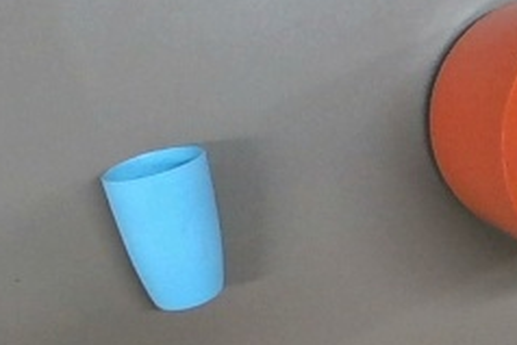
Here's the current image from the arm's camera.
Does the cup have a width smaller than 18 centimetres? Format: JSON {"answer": true}
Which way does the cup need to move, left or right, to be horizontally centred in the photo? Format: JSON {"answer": "right"}
